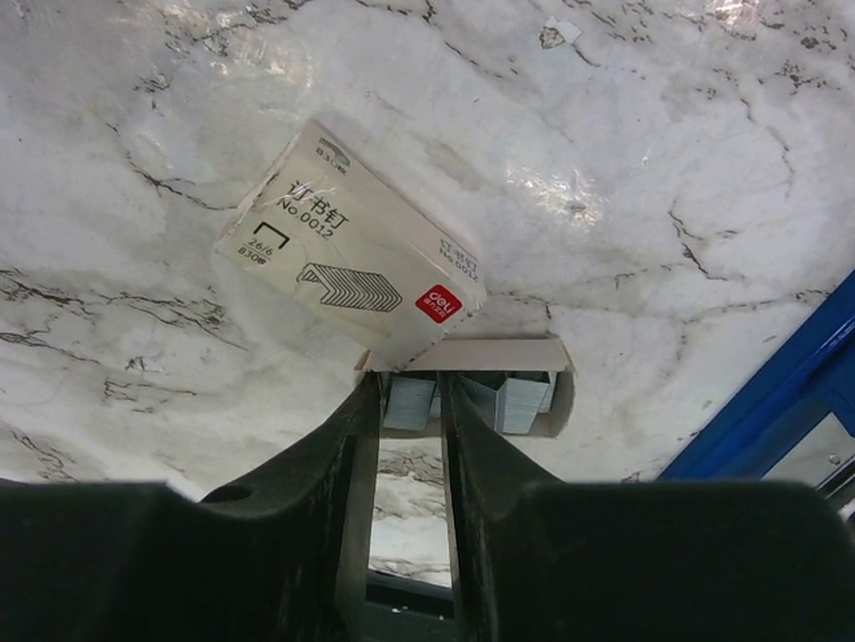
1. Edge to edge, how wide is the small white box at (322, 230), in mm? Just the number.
33
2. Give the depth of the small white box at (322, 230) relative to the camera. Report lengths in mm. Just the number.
111
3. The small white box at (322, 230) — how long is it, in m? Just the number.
0.054
